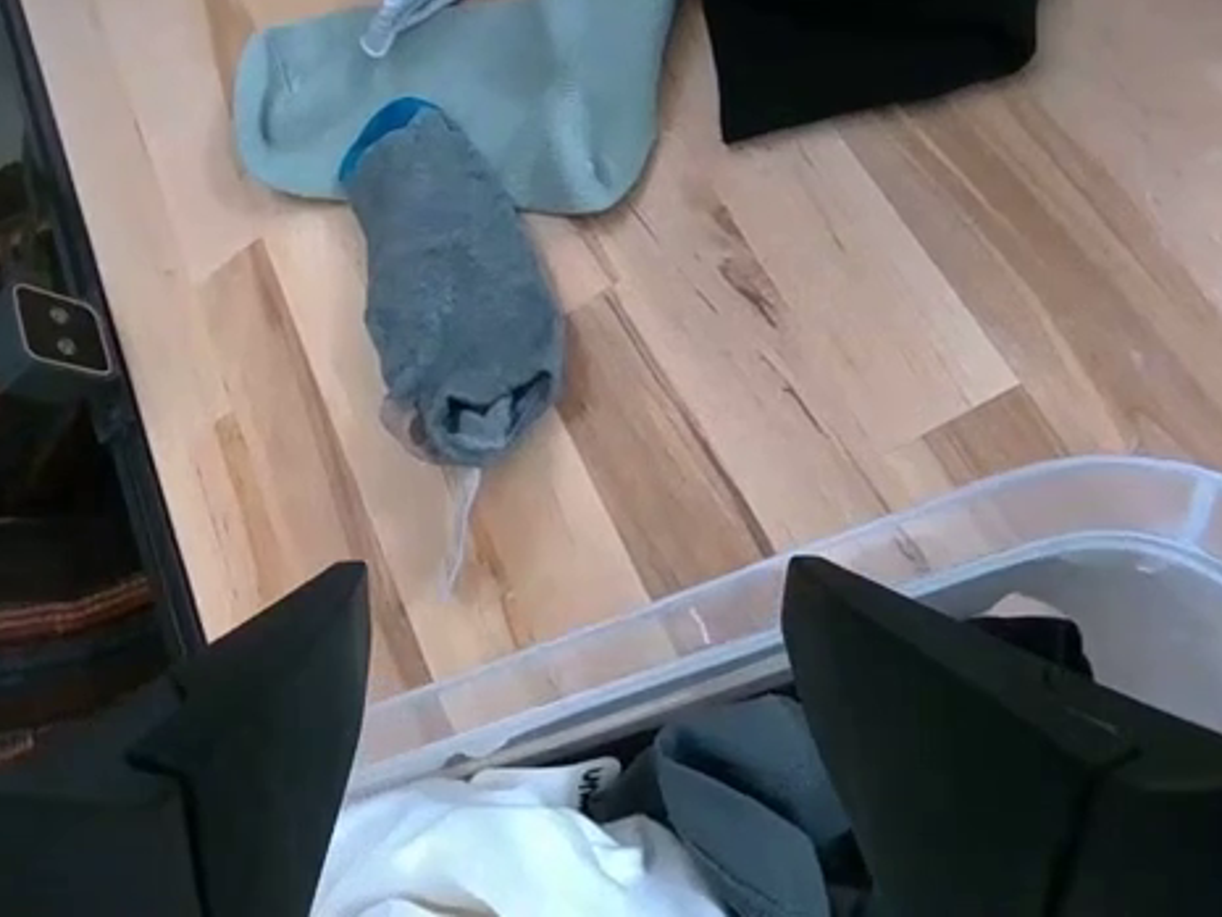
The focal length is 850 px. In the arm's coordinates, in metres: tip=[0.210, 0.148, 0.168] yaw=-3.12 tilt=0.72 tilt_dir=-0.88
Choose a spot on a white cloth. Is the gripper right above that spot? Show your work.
White cloth: pixel (484, 847)
Where the gripper would land: (821, 599)
Error right in the picture ~ -0.046 m
Error up in the picture ~ -0.049 m
Picture right, in the arm's axes = (cos(yaw), sin(yaw)) = (cos(-3.12), sin(-3.12)) = (-1.000, -0.022)
Picture up, in the arm's axes = (-sin(yaw), cos(yaw)) = (0.022, -1.000)
Move = error right * picture right + error up * picture up = -0.046 * (-1.000, -0.022) + (-0.049) * (0.022, -1.000) = (0.045, 0.050) m
Target = tip + move = (0.210, 0.148) + (0.045, 0.050) = (0.255, 0.198) m
Length of the move = sqrt(0.045**2 + 0.050**2) = 0.067 m
Lined up (within 0.02 m)? 0.067 >= 0.02, so no
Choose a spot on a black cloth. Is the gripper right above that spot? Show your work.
Black cloth: pixel (837, 40)
Where the gripper would land: (821, 599)
Error right in the picture ~ 0.018 m
Error up in the picture ~ 0.178 m
Picture right, in the arm's axes = (cos(yaw), sin(yaw)) = (cos(-3.12), sin(-3.12)) = (-1.000, -0.022)
Picture up, in the arm's axes = (-sin(yaw), cos(yaw)) = (0.022, -1.000)
Move = error right * picture right + error up * picture up = 0.018 * (-1.000, -0.022) + 0.178 * (0.022, -1.000) = (-0.014, -0.178) m
Target = tip + move = (0.210, 0.148) + (-0.014, -0.178) = (0.196, -0.030) m
Length of the move = sqrt((-0.014)**2 + (-0.178)**2) = 0.179 m
Lined up (within 0.02 m)? 0.179 >= 0.02, so no
